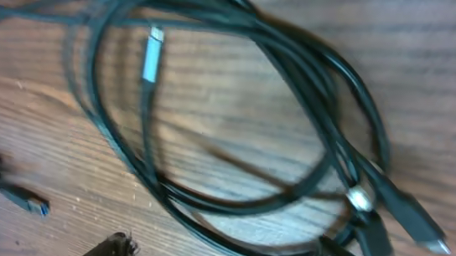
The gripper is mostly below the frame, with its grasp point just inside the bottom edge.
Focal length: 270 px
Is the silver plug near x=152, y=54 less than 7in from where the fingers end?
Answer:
Yes.
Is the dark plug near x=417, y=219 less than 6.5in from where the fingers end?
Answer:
Yes.
